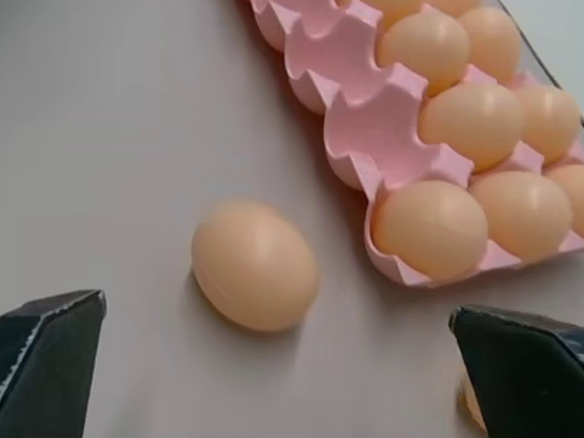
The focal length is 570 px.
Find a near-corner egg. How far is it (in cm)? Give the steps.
Pixel: (529, 210)
Edges: (508, 171), (546, 256)
Size in pixels = sqrt((546 - 508)^2 + (256 - 171)^2) = 93 px
Physical size ≈ 3.7 cm
Depth = focal length * physical size / size in pixels = 570 * 3.7 / 93 = 22.7 cm
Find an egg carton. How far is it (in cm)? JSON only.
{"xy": [326, 39], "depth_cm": 26.0}
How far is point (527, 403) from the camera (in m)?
0.080
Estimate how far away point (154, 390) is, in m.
0.173
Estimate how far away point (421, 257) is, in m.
0.203
